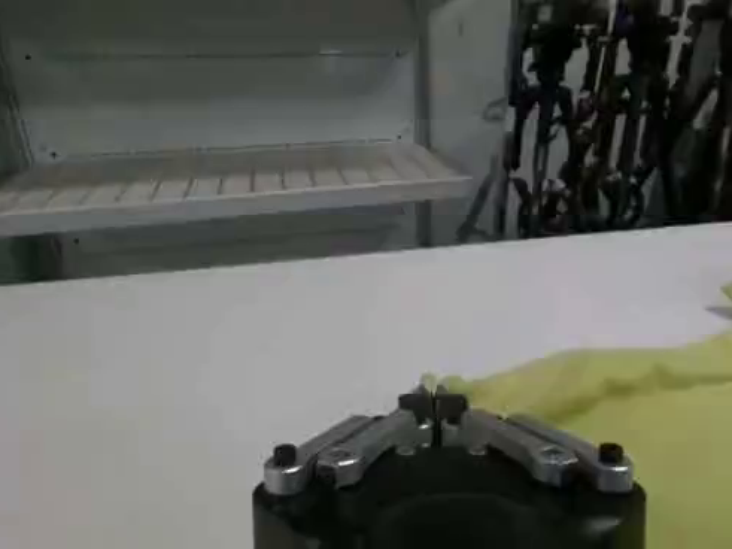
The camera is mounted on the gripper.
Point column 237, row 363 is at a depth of 13 in.
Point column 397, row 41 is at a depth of 47 in.
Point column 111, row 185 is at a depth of 38 in.
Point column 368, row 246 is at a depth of 53 in.
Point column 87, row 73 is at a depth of 43 in.
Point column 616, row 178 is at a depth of 47 in.
